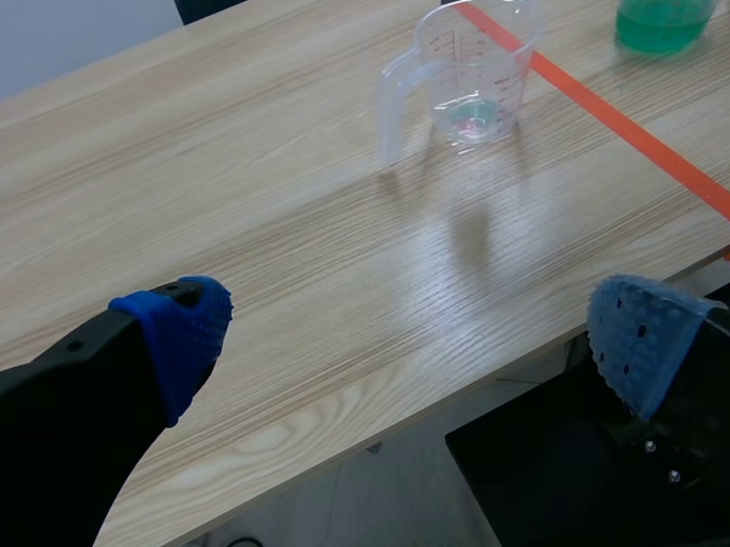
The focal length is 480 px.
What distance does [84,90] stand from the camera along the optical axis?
22.50 inches

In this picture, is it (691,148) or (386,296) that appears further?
(691,148)

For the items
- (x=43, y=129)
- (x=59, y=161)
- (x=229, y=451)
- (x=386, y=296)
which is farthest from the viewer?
(x=43, y=129)

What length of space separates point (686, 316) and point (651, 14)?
447 millimetres

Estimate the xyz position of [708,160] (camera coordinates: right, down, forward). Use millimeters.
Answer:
(259, -86, 354)

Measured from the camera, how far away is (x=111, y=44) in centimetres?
85.3

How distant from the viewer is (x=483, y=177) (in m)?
0.39

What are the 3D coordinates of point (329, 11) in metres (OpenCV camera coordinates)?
(-0.043, -0.316, 0.577)

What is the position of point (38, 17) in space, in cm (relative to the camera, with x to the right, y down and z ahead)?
(-49.0, -38.4, 72.3)

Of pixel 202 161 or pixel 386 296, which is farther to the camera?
pixel 202 161

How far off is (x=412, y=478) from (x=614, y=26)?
0.81 meters

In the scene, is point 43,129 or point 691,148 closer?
point 691,148

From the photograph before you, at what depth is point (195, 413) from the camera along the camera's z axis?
1.027 ft

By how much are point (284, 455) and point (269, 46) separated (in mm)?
463

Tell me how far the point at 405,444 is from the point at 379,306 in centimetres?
71.9

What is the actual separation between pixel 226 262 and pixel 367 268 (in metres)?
0.12

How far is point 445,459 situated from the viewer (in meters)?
0.94

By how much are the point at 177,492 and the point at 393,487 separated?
723 millimetres

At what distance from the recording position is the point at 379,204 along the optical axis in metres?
0.39

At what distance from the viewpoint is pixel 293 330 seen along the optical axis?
1.103 ft

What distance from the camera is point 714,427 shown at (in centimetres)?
7.5

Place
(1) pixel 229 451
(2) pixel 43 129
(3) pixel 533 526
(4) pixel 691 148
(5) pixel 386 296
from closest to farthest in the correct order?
1. (1) pixel 229 451
2. (5) pixel 386 296
3. (4) pixel 691 148
4. (3) pixel 533 526
5. (2) pixel 43 129

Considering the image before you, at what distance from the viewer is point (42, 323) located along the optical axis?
37.9 cm
